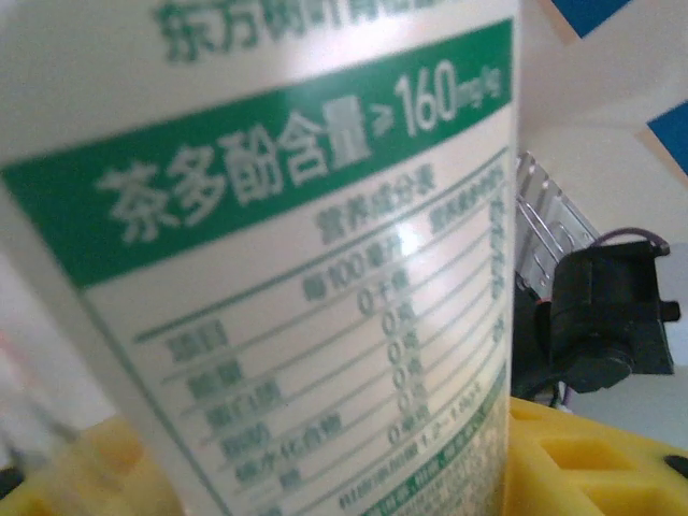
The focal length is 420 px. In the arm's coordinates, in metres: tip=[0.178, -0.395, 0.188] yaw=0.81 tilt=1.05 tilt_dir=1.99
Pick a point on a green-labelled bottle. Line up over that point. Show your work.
Green-labelled bottle: at (302, 270)
Going straight down, the gripper lands at: (351, 414)
Offset right in the picture ≈ -0.035 m
Offset up in the picture ≈ 0.008 m
Picture right, in the arm's axes = (cos(yaw), sin(yaw)) = (cos(0.81), sin(0.81)) = (0.689, 0.724)
Picture up, in the arm's axes = (-sin(yaw), cos(yaw)) = (-0.724, 0.689)
Move = offset right * picture right + offset up * picture up = -0.035 * (0.689, 0.724) + 0.008 * (-0.724, 0.689) = (-0.030, -0.020) m
New position = tip + move = (0.178, -0.395) + (-0.030, -0.020) = (0.148, -0.415) m
Length of the move = sqrt((-0.030)^2 + (-0.020)^2) = 0.036 m
Already lined up (within 0.02 m)? 0.036 >= 0.02, so no
